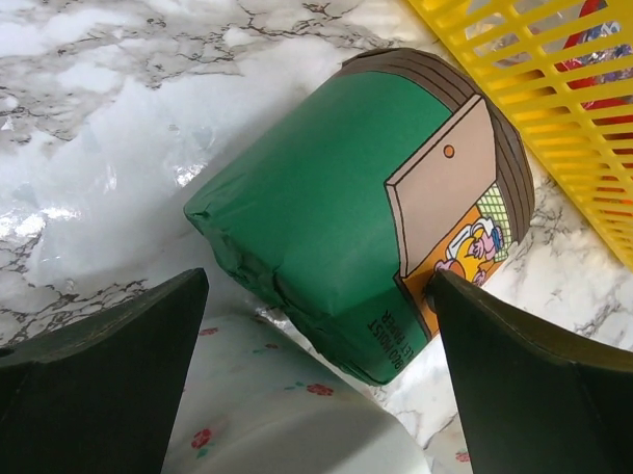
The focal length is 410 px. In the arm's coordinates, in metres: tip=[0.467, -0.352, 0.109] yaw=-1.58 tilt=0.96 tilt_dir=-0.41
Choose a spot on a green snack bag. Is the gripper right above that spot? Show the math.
Green snack bag: pixel (393, 180)
Spot straight below the gripper: (317, 280)
Gap right in the image ≈ 0.016 m
Gap up in the image ≈ 0.035 m
Image right, in the arm's axes = (cos(yaw), sin(yaw)) = (cos(-1.58), sin(-1.58)) = (-0.009, -1.000)
Image up, in the arm's axes = (-sin(yaw), cos(yaw)) = (1.000, -0.009)
Move = gap right · image right + gap up · image up = 0.016 · (-0.009, -1.000) + 0.035 · (1.000, -0.009) = (0.035, -0.016) m
New position = tip + move = (0.467, -0.352) + (0.035, -0.016) = (0.502, -0.368) m
Distance to move = √(0.035² + (-0.016)²) = 0.038 m
Lined up (within 0.02 m)? 0.038 ≥ 0.02, so no
